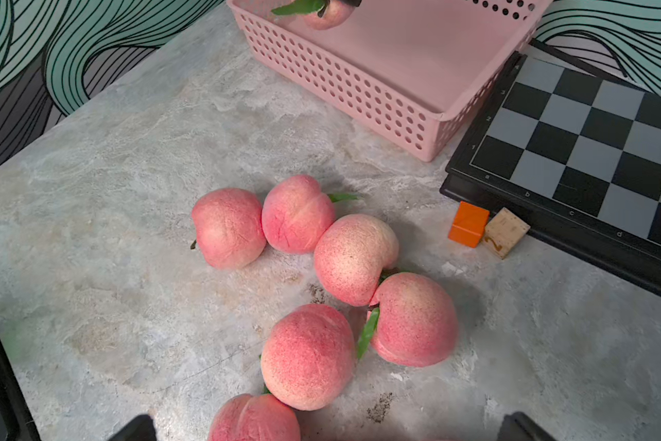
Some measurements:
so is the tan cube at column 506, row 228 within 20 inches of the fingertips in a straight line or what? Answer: yes
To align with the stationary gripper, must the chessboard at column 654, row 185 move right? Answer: no
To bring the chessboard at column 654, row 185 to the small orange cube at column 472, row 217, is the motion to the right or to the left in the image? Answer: left
